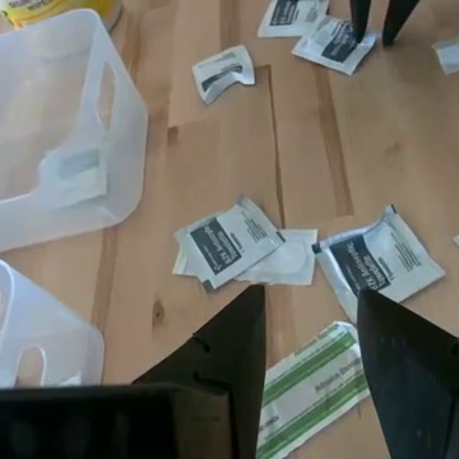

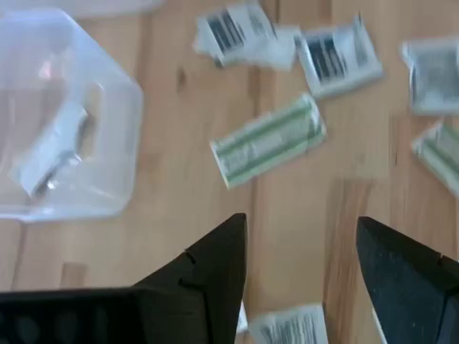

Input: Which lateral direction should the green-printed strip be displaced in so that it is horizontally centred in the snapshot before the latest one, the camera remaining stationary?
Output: Left.
